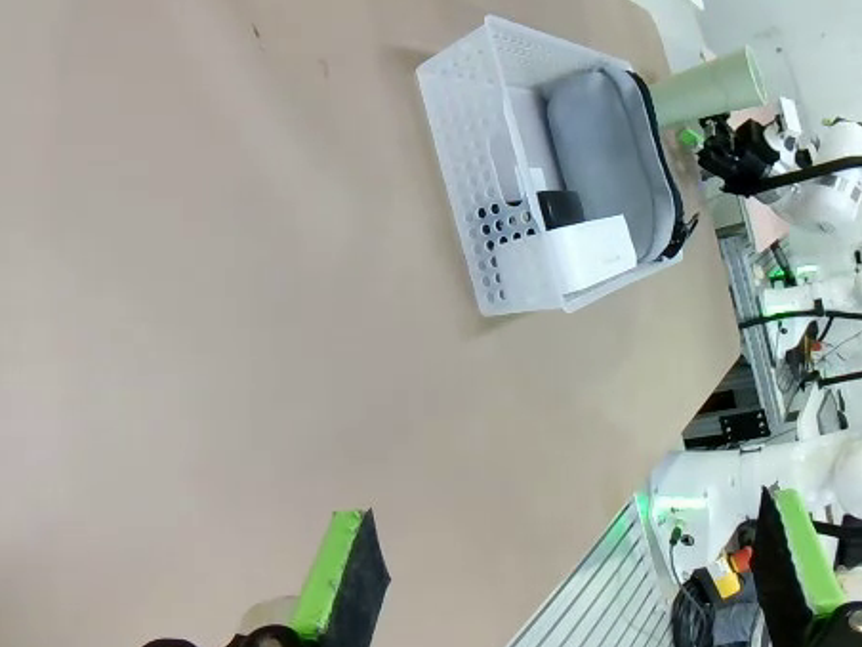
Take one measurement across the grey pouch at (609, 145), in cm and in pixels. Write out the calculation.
Physical span ≈ 18.8 cm
Edge pixels: (582, 73), (653, 261)
Apparent span = sqrt((653 - 582)^2 + (261 - 73)^2) = 201 px
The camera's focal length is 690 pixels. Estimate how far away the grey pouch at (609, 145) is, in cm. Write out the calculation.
Distance from the camera = focal length * physical span / apparent span = 690 * 18.8 / 201 = 64.5 cm
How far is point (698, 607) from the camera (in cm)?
104.1
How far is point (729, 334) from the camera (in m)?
1.051
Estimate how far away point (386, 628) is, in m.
0.366
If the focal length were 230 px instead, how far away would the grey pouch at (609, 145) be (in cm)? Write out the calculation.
Distance from the camera = focal length * physical span / apparent span = 230 * 18.8 / 201 = 21.5 cm
